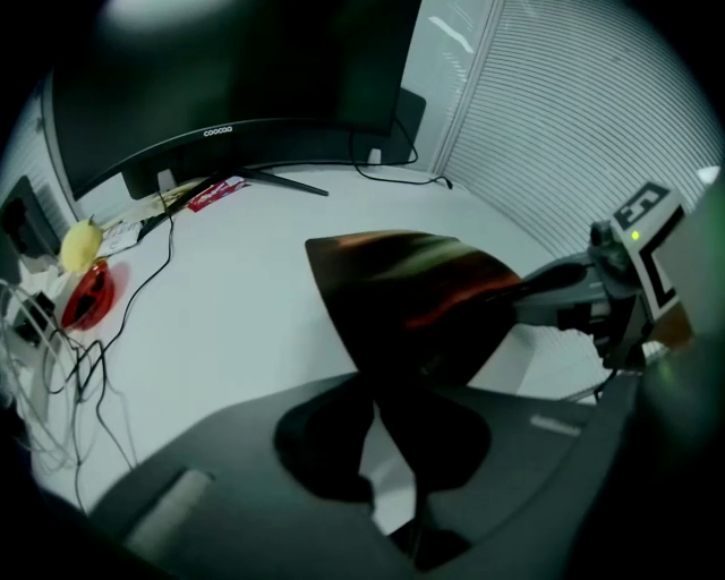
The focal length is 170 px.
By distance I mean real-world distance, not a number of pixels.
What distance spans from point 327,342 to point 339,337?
0.01m

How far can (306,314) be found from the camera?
0.450 ft

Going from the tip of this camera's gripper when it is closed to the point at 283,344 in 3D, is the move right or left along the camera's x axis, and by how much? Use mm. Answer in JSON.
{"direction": "left", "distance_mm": 71}

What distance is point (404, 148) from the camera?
46.4cm

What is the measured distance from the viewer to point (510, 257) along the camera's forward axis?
0.946 feet

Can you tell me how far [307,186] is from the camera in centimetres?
26.7

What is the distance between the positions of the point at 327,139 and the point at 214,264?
0.41 m

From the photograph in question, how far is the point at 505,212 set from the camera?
0.48 meters

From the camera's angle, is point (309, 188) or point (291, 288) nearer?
point (291, 288)

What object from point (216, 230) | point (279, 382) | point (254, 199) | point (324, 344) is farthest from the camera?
point (254, 199)

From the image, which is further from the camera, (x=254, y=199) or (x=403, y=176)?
(x=403, y=176)

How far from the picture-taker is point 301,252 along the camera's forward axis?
0.18 meters

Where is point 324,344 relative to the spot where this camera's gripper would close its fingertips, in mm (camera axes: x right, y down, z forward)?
(-40, -10, 15)

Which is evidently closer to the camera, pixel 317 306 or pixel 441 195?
pixel 317 306

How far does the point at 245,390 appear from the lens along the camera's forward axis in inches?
3.63

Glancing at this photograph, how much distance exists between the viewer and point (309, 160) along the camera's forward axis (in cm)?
37.1

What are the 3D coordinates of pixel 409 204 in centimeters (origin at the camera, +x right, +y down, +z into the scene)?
(8.6, -17.1, 32.1)

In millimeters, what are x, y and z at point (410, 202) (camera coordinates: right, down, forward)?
(91, -182, 330)

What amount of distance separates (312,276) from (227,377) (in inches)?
4.38

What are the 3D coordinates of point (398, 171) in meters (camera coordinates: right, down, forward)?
(0.101, -0.383, 0.489)

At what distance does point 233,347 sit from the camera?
107 millimetres

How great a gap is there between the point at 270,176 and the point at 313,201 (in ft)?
0.35

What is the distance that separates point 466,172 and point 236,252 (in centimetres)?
78.4

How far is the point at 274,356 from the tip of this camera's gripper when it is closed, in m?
0.08

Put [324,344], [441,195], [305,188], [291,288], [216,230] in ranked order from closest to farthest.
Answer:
1. [324,344]
2. [291,288]
3. [216,230]
4. [305,188]
5. [441,195]

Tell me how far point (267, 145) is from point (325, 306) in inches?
16.57
